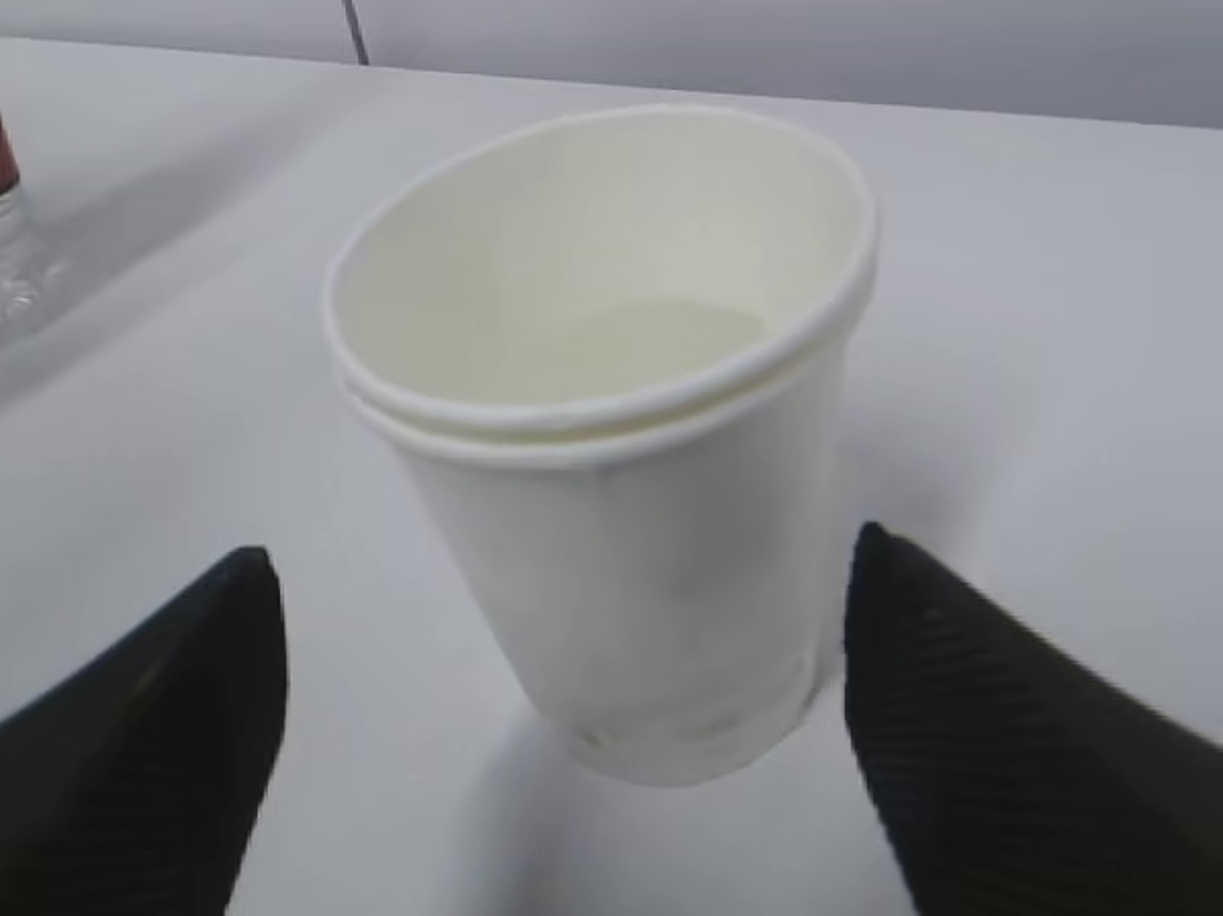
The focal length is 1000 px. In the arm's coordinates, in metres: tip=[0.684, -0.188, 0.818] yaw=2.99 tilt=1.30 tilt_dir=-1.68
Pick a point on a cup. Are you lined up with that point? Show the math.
Cup: pixel (610, 448)
Where the gripper would land if lowered vertically: (618, 837)
Error right in the image: about 0.007 m
Error up in the image: about 0.012 m
Image right, in the arm's axes = (cos(yaw), sin(yaw)) = (cos(2.99), sin(2.99)) = (-0.989, 0.151)
Image up, in the arm's axes = (-sin(yaw), cos(yaw)) = (-0.151, -0.989)
Move = error right * image right + error up * image up = 0.007 * (-0.989, 0.151) + 0.012 * (-0.151, -0.989) = (-0.009, -0.011) m
Goal = tip + move = (0.684, -0.188) + (-0.009, -0.011) = (0.675, -0.199) m
Length of the move = sqrt((-0.009)^2 + (-0.011)^2) = 0.014 m
Lined up (within 0.02 m)? 0.014 < 0.02, so yes
